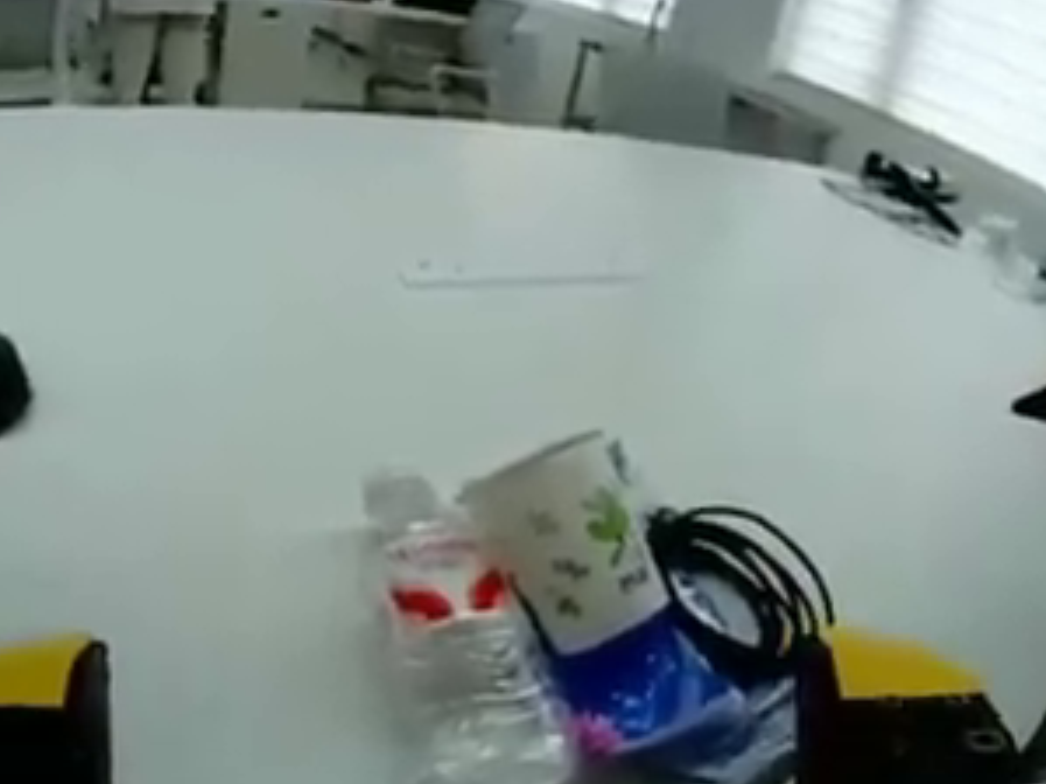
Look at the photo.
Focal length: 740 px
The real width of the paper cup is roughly 5.9 centimetres.
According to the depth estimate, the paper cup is 28.1 centimetres from the camera.
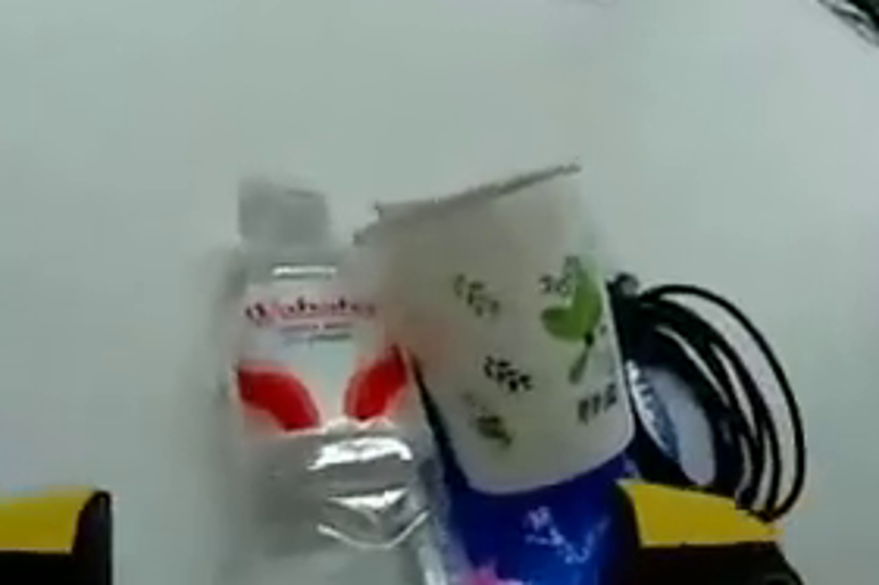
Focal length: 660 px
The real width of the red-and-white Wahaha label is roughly 4.2 centimetres.
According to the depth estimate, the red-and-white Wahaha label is 16.9 centimetres from the camera.
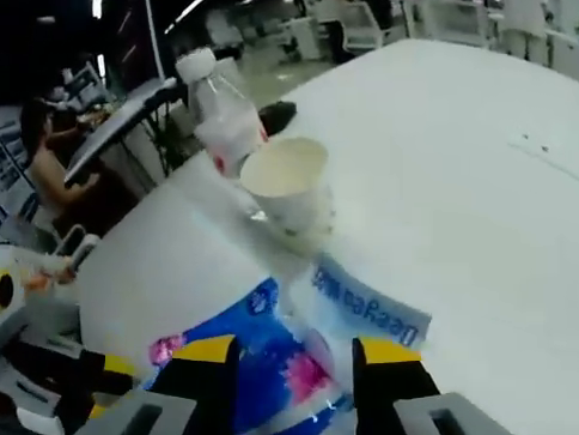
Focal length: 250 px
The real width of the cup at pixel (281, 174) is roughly 5.4 centimetres.
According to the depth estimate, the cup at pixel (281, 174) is 18.1 centimetres from the camera.
